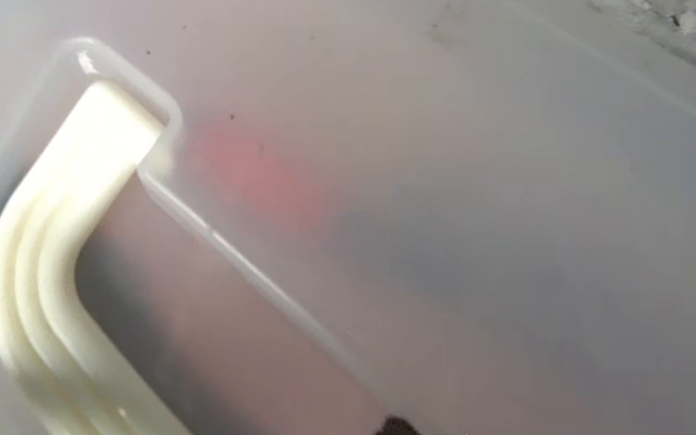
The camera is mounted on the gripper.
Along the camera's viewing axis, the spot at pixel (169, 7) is 115 millimetres out.
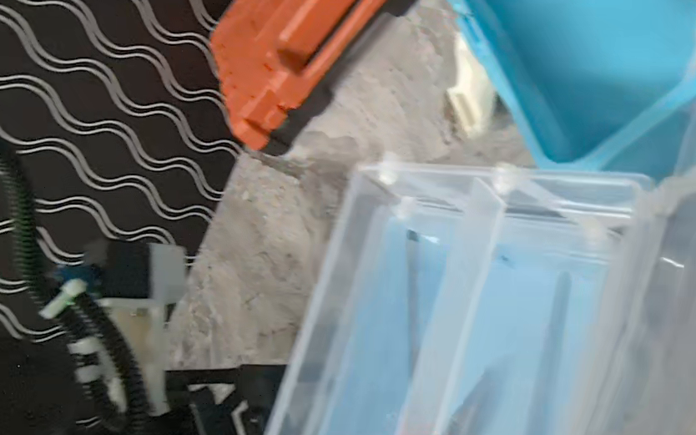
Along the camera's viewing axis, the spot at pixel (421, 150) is 453 millimetres out.
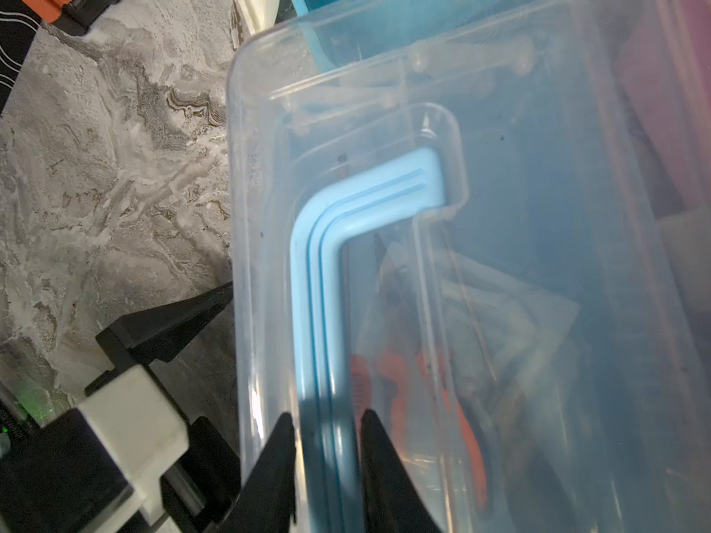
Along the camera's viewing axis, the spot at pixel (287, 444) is 77 millimetres out.
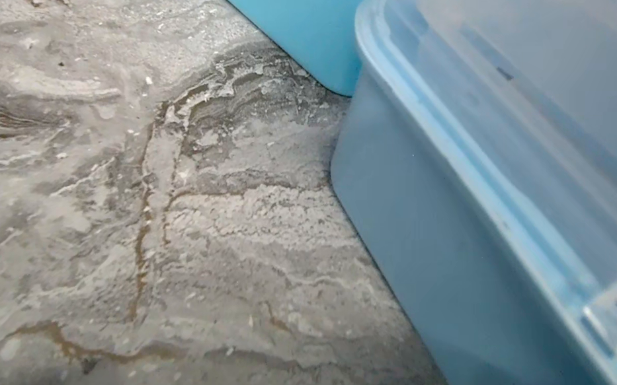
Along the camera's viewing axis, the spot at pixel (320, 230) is 161 millimetres out.
